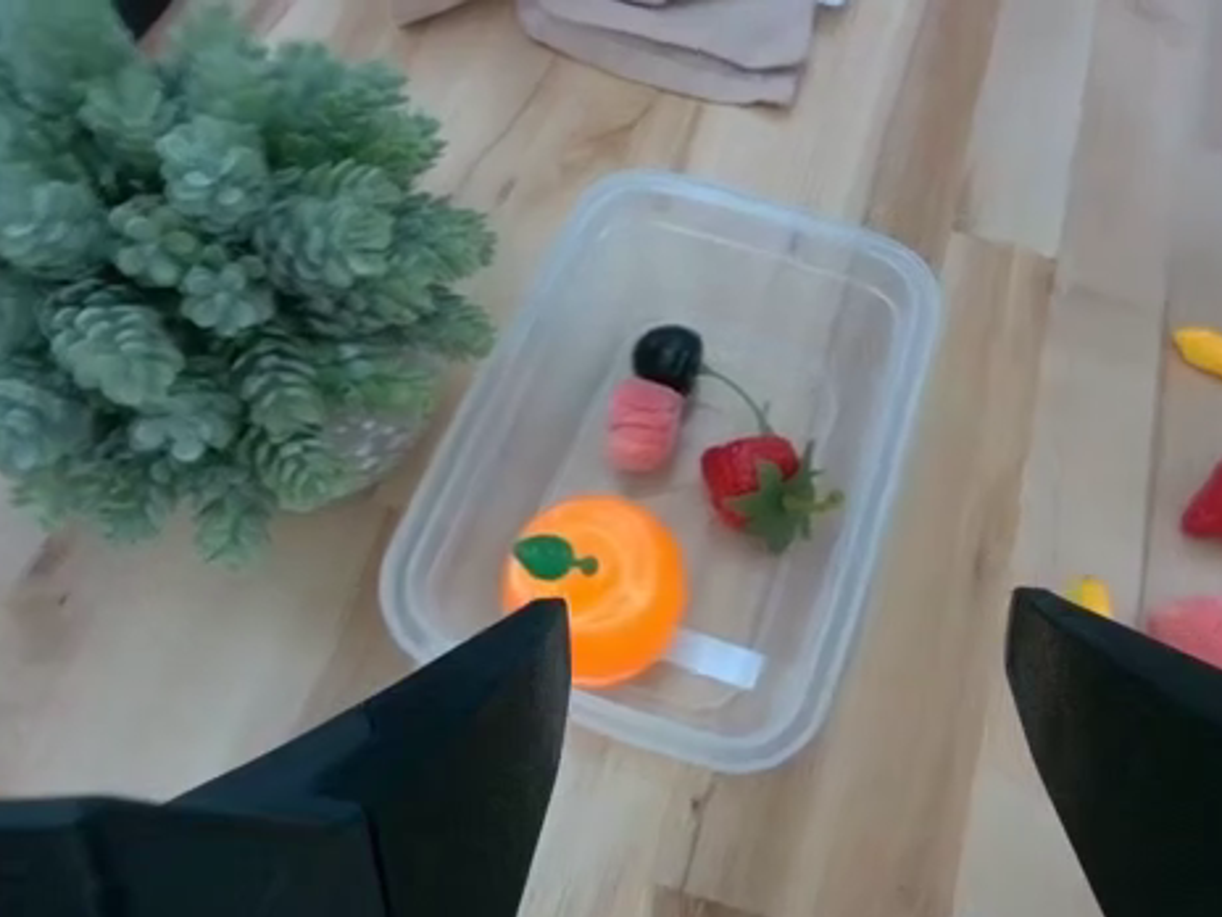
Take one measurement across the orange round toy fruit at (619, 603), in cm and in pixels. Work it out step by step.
Actual size ≈ 5.2 cm
Edge pixels: (537, 515), (665, 652)
Size in pixels = √((665 - 537)² + (652 - 515)²) = 187 px
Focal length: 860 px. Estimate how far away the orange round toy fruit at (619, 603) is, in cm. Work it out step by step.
Distance from the camera = focal length × actual size / size in pixels = 860 × 5.2 / 187 = 23.9 cm
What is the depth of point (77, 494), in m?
0.200
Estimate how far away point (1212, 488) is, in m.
0.286
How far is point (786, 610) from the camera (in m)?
0.278
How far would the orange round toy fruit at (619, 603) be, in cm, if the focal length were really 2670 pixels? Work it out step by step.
Distance from the camera = focal length × actual size / size in pixels = 2670 × 5.2 / 187 = 74.2 cm
